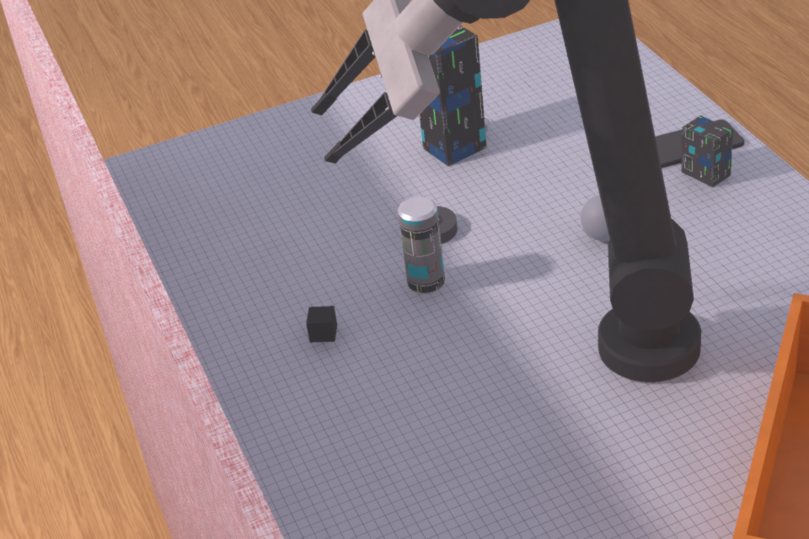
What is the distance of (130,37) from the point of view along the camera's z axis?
425.9cm

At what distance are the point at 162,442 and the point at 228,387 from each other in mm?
132

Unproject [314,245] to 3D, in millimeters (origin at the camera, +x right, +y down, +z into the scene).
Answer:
(-132, -35, 2087)

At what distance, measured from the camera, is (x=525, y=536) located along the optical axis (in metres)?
1.620

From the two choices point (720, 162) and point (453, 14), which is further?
point (720, 162)

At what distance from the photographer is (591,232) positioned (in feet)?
6.551

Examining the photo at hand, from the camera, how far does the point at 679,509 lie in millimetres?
1628

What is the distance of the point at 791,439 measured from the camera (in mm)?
1690

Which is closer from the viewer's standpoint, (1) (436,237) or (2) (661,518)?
(2) (661,518)

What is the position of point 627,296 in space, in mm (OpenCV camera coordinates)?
(269, 32, 1717)

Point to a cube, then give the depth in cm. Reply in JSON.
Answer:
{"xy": [321, 323], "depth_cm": 189.6}

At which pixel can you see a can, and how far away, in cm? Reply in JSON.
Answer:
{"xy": [421, 244], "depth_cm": 191.5}

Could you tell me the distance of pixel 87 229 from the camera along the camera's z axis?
193.4cm

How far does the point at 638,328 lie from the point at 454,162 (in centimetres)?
56.2

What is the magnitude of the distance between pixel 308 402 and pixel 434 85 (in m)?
0.499

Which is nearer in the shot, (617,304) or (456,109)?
(617,304)

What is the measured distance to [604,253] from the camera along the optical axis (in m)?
2.003

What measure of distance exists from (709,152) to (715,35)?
1.959m

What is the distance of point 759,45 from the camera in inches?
151.77
